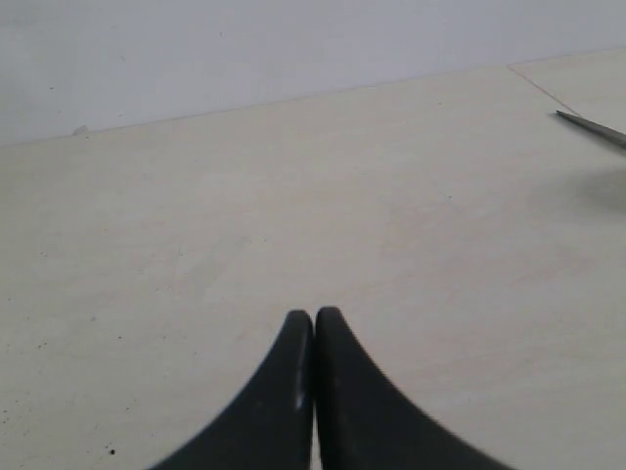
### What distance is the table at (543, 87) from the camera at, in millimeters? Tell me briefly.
From the viewpoint of this photo, the table at (543, 87) is 643 millimeters away.

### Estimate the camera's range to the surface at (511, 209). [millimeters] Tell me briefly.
The surface at (511, 209) is at a depth of 425 millimeters.

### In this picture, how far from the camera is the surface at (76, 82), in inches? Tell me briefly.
The surface at (76, 82) has a depth from the camera of 24.8 inches.

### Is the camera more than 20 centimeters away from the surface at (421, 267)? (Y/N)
Y

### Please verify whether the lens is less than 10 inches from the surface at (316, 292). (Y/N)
N

